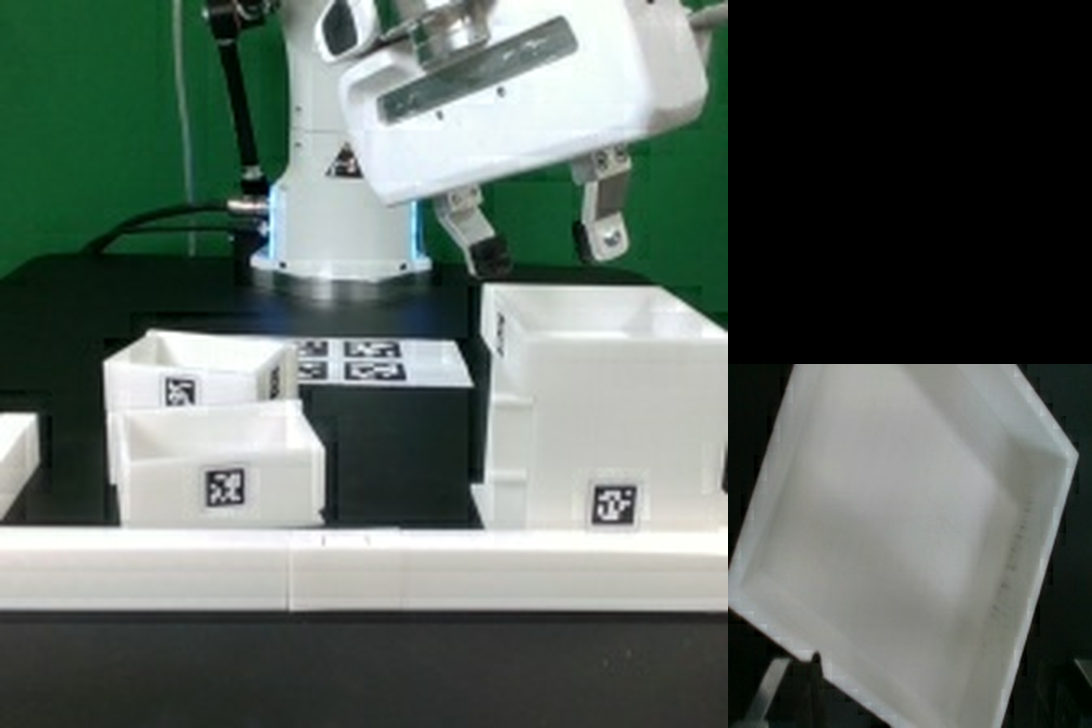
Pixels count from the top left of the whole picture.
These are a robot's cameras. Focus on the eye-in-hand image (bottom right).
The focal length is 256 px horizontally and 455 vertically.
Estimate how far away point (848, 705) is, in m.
0.128
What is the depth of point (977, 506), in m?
0.136
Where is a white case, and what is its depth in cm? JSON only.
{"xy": [907, 527], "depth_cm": 12.7}
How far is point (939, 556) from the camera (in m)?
0.132
